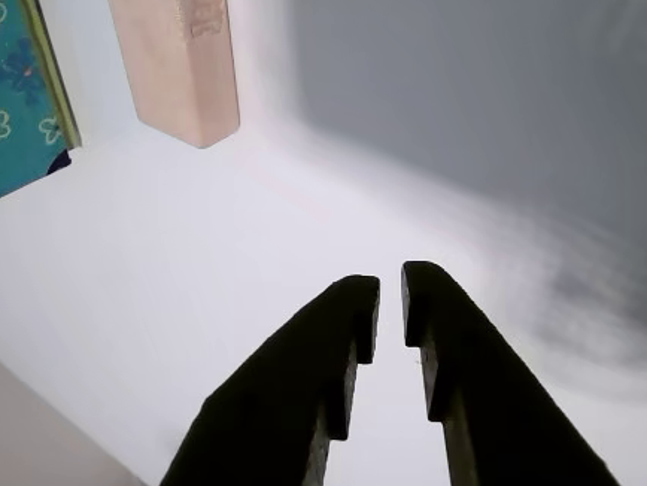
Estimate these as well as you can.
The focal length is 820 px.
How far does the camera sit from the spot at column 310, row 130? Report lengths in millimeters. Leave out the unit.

181

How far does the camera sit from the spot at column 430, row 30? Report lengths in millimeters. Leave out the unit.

149

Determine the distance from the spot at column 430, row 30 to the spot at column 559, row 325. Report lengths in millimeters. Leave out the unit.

66

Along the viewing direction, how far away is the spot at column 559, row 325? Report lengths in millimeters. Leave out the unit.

165

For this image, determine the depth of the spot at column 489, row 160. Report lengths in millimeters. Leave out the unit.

156

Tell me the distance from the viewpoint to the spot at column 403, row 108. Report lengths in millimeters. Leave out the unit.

163

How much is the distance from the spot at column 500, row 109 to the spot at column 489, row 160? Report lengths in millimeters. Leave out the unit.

11

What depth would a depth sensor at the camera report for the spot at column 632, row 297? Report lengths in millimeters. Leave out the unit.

150

